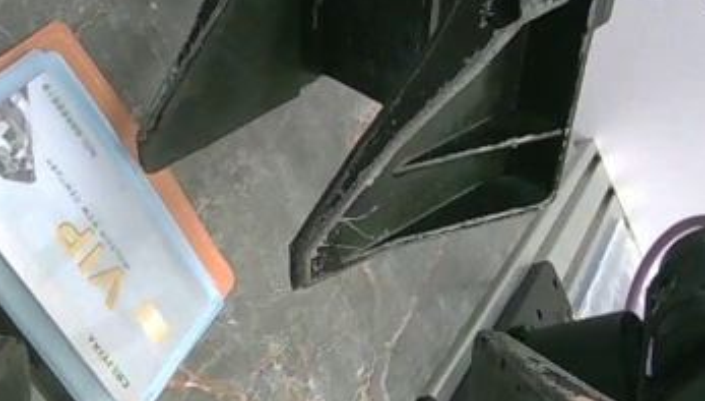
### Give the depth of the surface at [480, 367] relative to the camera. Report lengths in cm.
Estimated at 14 centimeters.

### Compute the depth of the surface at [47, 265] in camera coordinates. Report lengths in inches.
Somewhere near 9 inches.

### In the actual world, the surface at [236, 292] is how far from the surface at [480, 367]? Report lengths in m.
They're about 0.17 meters apart.

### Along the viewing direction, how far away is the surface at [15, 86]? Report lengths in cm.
Around 23 centimeters.

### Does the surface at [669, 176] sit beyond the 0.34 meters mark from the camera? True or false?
True.

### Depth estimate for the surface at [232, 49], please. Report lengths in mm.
Roughly 263 millimeters.

